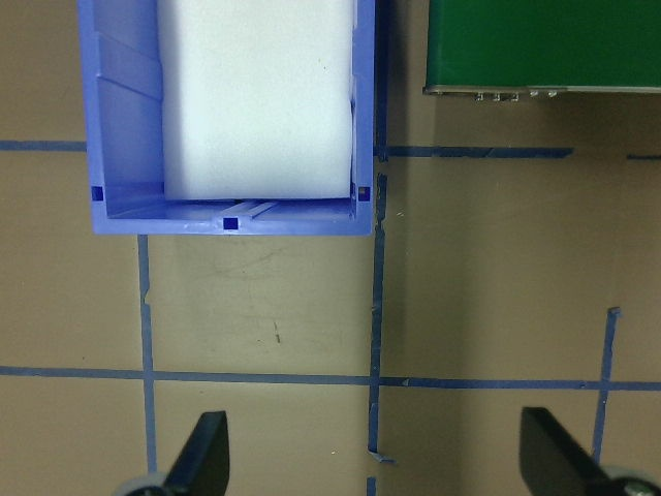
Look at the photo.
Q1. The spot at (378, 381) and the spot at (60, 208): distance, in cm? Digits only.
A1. 37.1

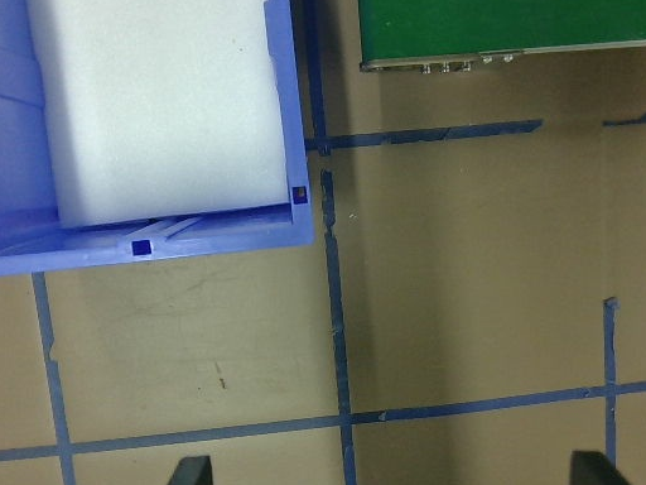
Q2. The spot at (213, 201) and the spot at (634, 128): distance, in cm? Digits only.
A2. 35.1

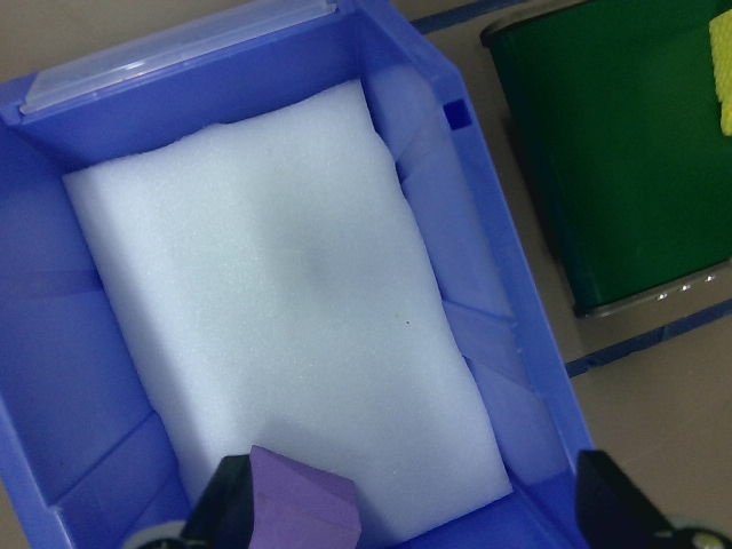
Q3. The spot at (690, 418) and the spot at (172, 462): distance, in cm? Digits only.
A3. 32.2

